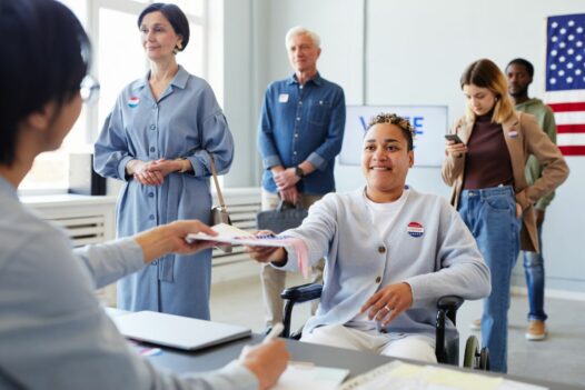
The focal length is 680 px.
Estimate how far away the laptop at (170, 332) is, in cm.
147.5
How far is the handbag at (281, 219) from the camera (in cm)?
372.7
